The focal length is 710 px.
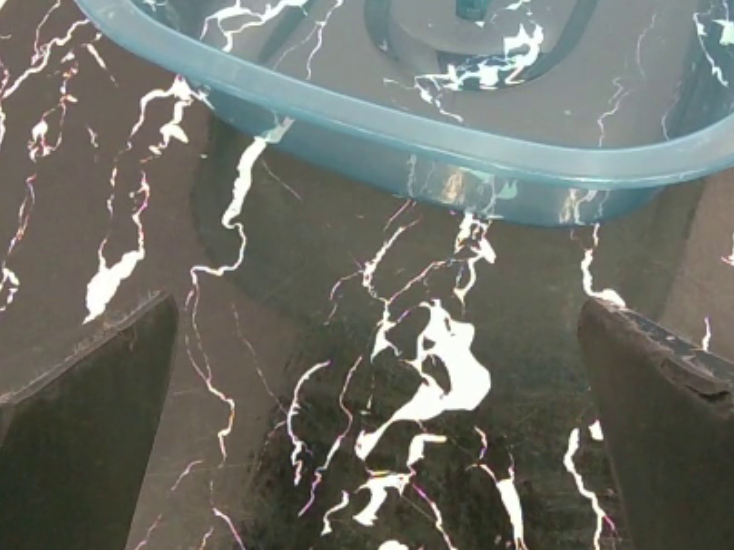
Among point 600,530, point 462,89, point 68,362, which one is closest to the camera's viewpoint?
point 68,362

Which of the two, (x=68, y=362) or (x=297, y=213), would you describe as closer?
(x=68, y=362)

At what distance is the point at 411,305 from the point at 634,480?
0.13 metres

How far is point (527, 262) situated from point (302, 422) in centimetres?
9.5

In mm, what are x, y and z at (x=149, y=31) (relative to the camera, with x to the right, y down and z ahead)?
(-65, -73, 208)

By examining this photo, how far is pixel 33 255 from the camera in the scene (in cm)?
26.6

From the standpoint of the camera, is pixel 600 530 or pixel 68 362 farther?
pixel 600 530

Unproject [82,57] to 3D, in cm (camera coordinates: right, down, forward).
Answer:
(-12.7, -9.8, 31.4)

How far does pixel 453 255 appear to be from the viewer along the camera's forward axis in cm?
25.4

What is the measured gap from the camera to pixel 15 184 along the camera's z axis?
28.2 cm

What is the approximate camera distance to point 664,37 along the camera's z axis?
29.7 centimetres

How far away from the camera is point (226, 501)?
0.22 metres

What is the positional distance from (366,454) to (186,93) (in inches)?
6.74

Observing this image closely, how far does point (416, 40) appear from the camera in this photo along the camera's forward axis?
304mm

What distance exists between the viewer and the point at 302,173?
10.83 inches

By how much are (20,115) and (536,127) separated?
216mm

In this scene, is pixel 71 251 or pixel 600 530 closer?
pixel 600 530

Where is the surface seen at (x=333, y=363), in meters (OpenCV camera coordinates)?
(-0.011, 0.029, 0.238)

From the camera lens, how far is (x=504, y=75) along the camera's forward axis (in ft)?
0.96

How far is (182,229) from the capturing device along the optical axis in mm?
267

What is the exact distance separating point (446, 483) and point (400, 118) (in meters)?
0.11

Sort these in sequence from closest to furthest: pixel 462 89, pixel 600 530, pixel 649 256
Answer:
pixel 600 530 → pixel 649 256 → pixel 462 89

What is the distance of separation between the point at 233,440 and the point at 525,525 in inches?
3.66
